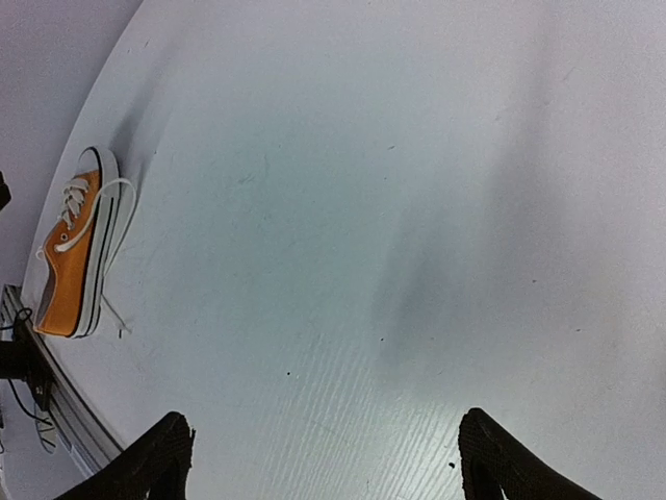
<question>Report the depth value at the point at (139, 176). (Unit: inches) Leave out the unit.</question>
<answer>15.0</answer>
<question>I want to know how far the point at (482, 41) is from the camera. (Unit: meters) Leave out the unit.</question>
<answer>0.233</answer>
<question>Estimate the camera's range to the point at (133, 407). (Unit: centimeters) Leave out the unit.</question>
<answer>31.9</answer>
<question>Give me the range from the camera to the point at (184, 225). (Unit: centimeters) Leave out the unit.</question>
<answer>32.7</answer>
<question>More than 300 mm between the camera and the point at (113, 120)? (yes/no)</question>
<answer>yes</answer>
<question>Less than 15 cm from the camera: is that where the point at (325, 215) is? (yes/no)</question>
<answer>no</answer>
